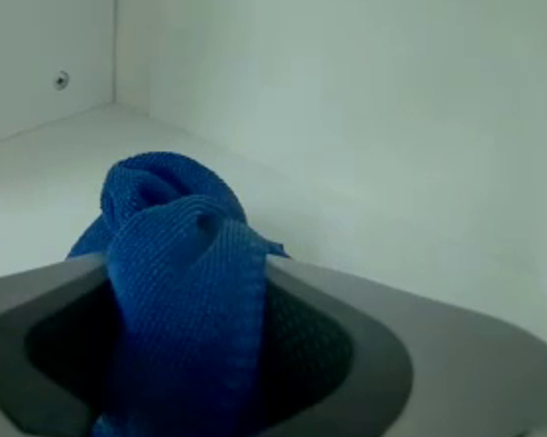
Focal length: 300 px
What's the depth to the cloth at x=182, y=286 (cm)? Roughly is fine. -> Around 9cm.
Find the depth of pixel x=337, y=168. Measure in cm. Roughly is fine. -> Maybe 19cm.
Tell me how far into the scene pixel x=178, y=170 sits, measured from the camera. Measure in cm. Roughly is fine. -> Around 10cm.
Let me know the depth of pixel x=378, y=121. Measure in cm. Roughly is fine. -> Its depth is about 17cm.
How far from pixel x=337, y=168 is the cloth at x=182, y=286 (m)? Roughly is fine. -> Estimated: 0.14m.
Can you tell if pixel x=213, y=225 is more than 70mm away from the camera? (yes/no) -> yes
